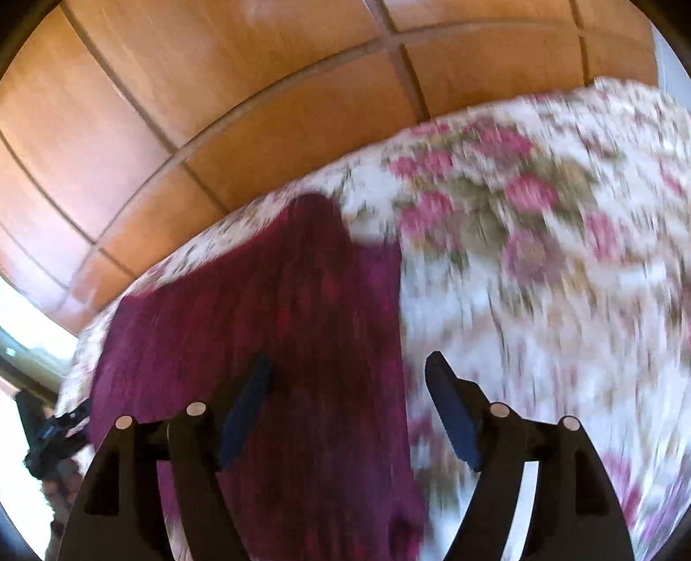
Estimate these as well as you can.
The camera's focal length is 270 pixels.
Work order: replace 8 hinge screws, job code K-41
Question: Please compare the spot at (328, 136) and the spot at (416, 381) and say which is nearer to the camera.
Answer: the spot at (416, 381)

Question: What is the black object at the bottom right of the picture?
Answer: It is a finger of a gripper.

Question: Depth to the spot at (360, 490), please.
Answer: 4.4 inches

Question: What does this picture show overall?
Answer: A maroon cloth-like item rests on a white floral fabric in front of a brown panelled surface, with black gripper fingers in the foreground.

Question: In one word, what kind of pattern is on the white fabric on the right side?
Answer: Floral

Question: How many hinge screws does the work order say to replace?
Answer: The work order says to replace 8 hinge screws.

Question: I'm wondering how far the spot at (360, 490) is from the floral bed near (543, 280).
Answer: 6.8 inches

